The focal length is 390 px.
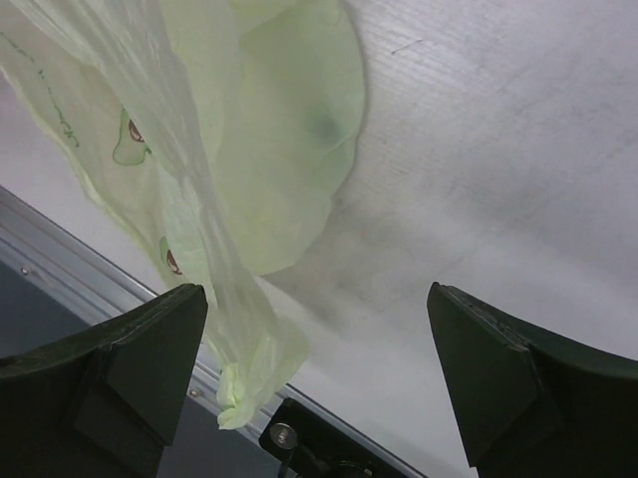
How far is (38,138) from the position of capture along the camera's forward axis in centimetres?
38.3

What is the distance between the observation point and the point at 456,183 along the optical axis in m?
0.271

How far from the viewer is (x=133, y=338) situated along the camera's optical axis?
0.095m

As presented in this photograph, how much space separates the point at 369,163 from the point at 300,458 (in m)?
0.287

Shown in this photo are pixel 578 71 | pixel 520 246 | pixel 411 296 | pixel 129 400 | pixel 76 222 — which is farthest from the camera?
pixel 76 222

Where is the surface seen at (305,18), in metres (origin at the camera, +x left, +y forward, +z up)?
(0.008, 0.260, 0.147)

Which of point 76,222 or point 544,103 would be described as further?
point 76,222

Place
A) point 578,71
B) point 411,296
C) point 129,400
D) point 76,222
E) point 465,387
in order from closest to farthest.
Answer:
1. point 129,400
2. point 465,387
3. point 578,71
4. point 411,296
5. point 76,222

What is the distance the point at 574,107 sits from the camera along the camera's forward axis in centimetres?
23.7

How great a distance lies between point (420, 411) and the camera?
0.330m

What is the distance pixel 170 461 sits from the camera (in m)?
0.460

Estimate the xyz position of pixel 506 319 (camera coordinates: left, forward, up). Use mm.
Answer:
(-50, 102, -21)

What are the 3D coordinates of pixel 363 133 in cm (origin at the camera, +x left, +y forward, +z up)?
(-3.3, 28.1, 7.4)

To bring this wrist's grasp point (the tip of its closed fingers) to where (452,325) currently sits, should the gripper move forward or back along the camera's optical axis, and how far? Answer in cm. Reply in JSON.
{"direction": "back", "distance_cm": 2.4}

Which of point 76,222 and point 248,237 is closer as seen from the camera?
point 248,237

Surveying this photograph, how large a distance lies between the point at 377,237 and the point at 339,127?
0.282 feet

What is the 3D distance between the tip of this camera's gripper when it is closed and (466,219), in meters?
0.169

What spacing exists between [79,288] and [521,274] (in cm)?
43.2

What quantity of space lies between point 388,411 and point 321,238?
165 mm

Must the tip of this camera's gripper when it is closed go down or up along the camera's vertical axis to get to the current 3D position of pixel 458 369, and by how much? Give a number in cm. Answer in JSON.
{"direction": "down", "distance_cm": 2.2}

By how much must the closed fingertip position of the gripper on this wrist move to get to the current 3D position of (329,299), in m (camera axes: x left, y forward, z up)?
(-0.013, 0.179, -0.033)

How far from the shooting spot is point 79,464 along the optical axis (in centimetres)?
7.5

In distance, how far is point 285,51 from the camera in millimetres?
271

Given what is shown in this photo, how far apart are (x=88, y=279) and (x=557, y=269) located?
43.7 cm

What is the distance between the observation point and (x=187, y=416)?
1.401 ft

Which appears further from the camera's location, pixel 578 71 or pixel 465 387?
pixel 578 71

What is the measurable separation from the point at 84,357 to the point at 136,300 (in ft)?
1.163
